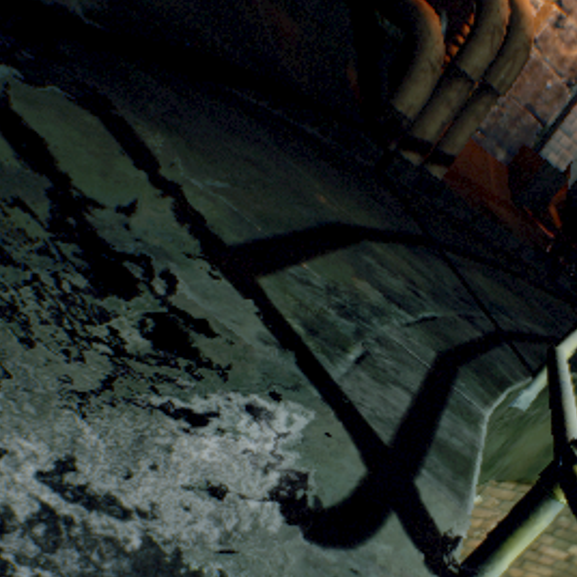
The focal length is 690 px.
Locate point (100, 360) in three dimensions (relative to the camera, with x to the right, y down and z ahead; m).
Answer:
(-0.27, 0.12, 1.09)

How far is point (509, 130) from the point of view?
6251mm

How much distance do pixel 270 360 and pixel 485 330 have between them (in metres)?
1.43

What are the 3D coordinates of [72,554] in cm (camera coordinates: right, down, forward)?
(-26, 33, 87)

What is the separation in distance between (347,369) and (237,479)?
474 mm

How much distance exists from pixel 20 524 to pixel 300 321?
0.75m

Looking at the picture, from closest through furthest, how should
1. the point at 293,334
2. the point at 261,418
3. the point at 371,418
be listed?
1. the point at 261,418
2. the point at 371,418
3. the point at 293,334

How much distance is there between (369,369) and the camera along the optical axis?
1.50m

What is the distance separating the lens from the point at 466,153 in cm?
603

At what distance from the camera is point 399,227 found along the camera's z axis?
3.19 m

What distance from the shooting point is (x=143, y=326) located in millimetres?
1190

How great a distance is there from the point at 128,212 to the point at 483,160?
523 centimetres

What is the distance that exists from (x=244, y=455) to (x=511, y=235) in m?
4.60

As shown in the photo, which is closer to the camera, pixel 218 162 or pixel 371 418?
pixel 371 418

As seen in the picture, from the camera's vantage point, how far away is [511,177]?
6.31 m

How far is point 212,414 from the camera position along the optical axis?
3.63 feet

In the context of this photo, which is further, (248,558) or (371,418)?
(371,418)

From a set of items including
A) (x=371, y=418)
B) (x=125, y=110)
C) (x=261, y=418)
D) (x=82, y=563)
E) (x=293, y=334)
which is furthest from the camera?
(x=125, y=110)

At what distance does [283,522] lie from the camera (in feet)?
3.23

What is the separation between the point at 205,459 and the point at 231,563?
179mm

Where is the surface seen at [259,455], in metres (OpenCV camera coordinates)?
(-0.04, 0.27, 1.08)

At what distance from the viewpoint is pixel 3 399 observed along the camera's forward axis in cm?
94
